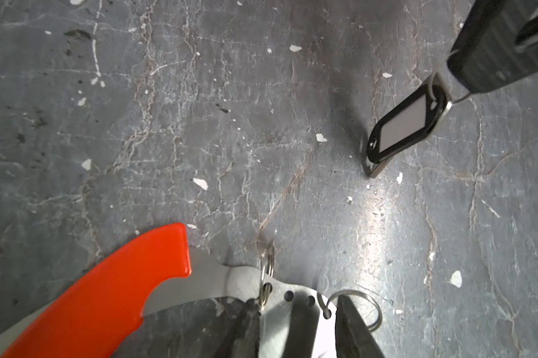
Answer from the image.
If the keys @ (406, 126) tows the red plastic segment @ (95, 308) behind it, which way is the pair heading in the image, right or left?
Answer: right
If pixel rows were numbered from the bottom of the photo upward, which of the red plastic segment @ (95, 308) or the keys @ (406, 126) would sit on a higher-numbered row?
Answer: the keys
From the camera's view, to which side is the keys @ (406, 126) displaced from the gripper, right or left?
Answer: right
